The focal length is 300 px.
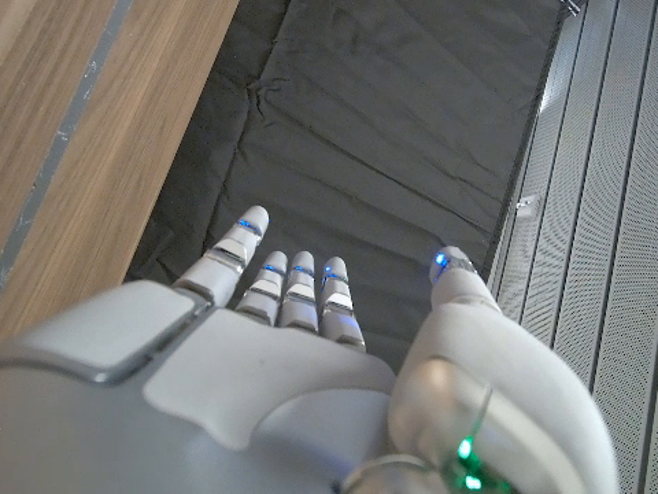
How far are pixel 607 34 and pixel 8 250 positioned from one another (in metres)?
2.52

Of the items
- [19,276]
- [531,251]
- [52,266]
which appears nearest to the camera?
[19,276]

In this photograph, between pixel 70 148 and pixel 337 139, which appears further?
pixel 337 139

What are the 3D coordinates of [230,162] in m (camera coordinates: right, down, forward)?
(-0.197, -0.159, 0.649)

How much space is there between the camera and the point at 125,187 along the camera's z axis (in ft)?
1.37

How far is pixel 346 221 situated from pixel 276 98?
294mm

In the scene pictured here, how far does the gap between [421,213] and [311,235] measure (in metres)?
0.32

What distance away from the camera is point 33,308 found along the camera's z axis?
1.064 ft

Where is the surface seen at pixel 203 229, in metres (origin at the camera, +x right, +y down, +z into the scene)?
(-0.244, -0.030, 0.630)

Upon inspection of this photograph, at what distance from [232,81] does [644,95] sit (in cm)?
181.9

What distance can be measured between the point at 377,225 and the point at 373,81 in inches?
13.33

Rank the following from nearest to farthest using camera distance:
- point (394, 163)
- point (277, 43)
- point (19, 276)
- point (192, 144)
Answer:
point (19, 276)
point (192, 144)
point (277, 43)
point (394, 163)

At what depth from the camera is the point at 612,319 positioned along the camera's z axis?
3.700 ft

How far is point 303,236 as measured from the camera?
0.71 m

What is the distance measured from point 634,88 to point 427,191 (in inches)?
56.77

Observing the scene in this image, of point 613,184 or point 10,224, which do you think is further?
point 613,184

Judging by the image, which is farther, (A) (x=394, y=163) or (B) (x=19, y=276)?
(A) (x=394, y=163)

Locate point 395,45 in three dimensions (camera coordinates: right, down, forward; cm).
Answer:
(17.7, -48.4, 79.1)

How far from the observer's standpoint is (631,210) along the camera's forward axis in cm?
119.2

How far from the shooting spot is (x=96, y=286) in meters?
0.43

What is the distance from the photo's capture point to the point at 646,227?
1.12 metres

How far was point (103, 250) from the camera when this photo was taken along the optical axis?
1.373 ft

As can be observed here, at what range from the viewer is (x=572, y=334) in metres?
1.25
